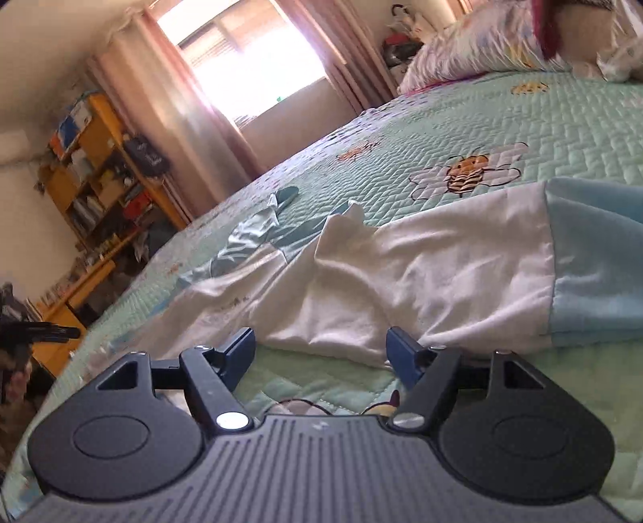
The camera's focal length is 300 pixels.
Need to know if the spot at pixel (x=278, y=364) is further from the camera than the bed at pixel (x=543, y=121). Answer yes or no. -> no
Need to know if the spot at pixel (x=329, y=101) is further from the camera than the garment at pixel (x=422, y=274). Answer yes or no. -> yes
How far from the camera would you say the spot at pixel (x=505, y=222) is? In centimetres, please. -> 15.7 cm
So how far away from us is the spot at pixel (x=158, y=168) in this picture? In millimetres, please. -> 2065 mm
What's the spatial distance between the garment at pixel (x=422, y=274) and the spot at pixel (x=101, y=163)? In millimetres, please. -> 2646 mm
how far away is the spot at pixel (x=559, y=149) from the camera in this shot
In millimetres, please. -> 201 mm
